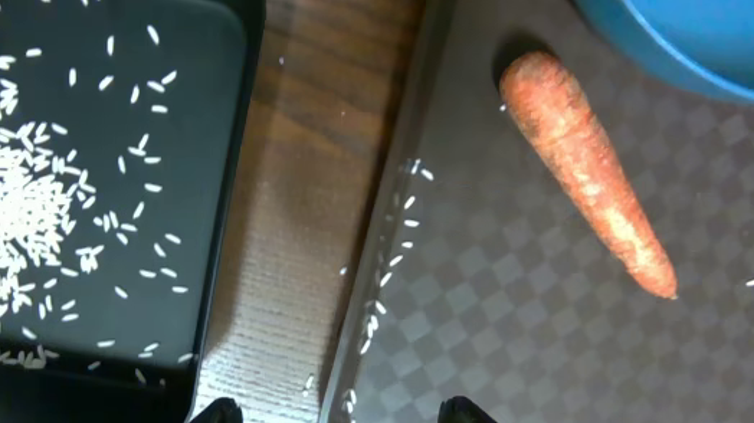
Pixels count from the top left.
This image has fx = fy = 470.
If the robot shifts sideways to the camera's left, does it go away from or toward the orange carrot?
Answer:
away from
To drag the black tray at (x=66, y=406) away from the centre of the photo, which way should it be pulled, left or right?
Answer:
left
